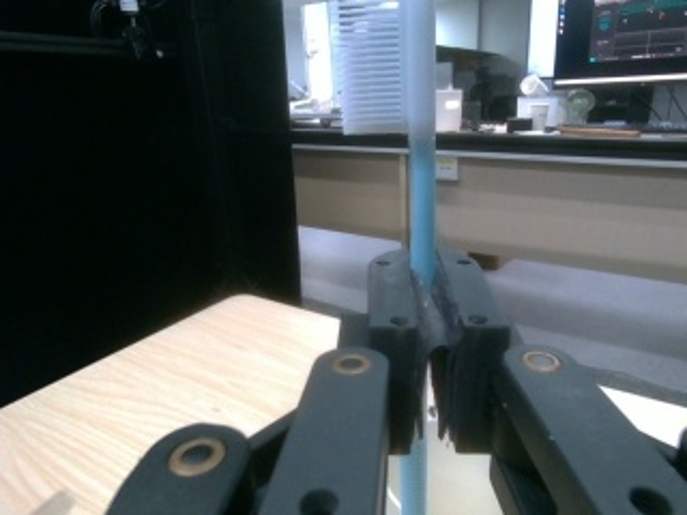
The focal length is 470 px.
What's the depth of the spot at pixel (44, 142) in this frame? I'd estimate 1.063 m.
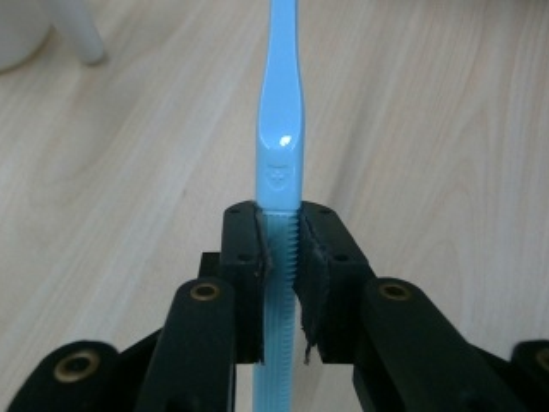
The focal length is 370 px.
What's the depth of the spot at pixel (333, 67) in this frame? I'd estimate 0.208 m.
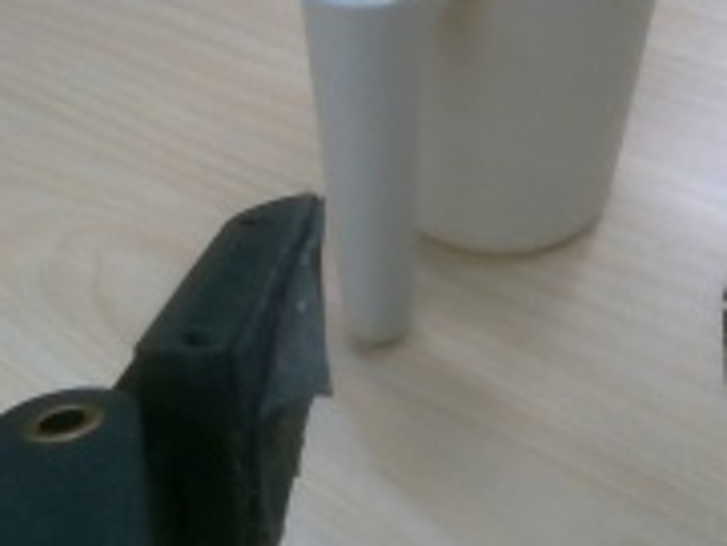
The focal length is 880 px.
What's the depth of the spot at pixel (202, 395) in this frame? I'd estimate 0.072 m.
